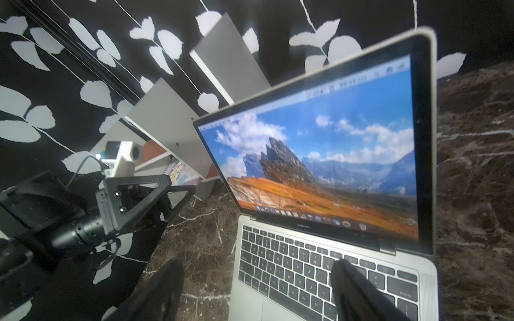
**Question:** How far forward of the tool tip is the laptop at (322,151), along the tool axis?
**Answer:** 4.8 inches

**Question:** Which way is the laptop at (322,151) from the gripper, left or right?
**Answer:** right

